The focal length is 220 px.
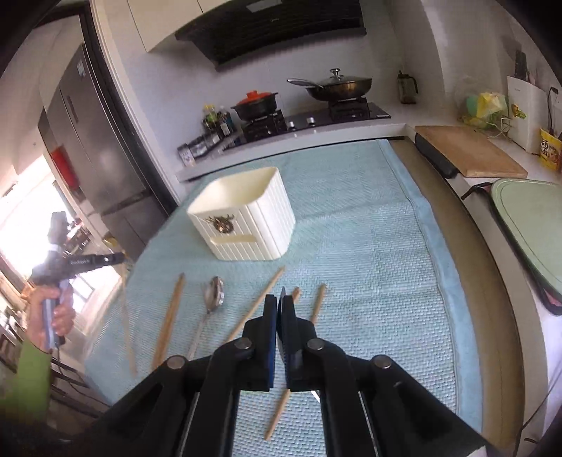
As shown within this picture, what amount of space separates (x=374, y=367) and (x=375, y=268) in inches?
10.82

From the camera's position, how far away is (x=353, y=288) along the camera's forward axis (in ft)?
0.99

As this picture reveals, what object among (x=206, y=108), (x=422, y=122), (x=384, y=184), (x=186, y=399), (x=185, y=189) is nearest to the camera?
(x=186, y=399)

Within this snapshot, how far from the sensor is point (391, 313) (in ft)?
0.81

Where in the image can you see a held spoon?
(282,290)

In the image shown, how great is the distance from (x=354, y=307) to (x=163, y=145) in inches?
41.73

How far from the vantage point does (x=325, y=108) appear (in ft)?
3.47

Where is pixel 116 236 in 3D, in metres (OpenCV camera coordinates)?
(-1.354, -0.056, 1.442)

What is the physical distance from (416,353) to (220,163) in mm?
927

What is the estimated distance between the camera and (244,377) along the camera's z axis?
6.8 cm

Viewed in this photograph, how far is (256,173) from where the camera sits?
1.355 ft

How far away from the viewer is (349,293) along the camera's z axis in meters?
0.30

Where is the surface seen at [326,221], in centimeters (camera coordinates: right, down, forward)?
(9.8, -4.4, 42.4)

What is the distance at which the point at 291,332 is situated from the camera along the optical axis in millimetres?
88

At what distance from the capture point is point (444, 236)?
0.30m

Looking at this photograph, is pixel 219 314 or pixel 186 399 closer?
pixel 186 399

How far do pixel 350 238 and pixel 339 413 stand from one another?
355 millimetres

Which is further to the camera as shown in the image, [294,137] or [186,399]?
[294,137]
